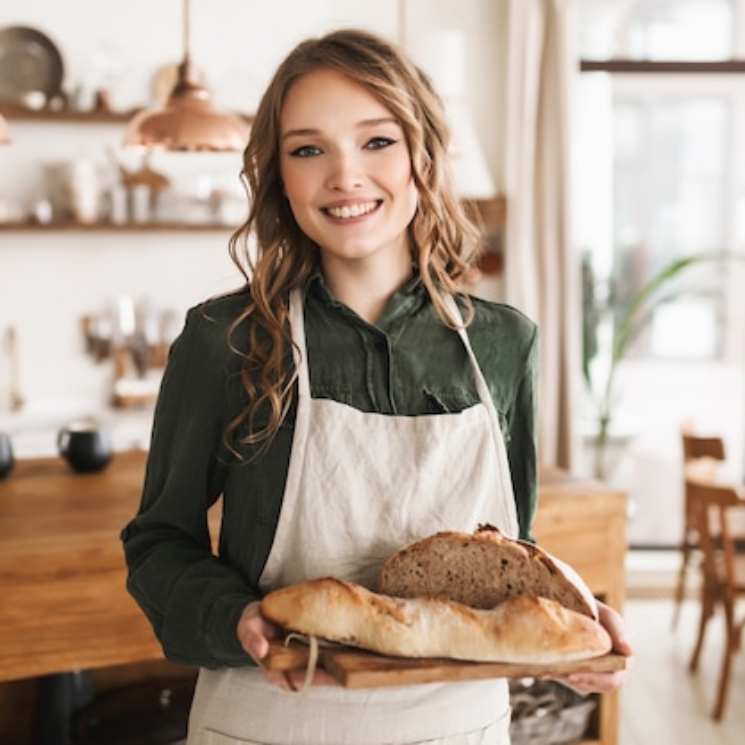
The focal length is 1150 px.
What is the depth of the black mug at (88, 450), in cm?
292.6
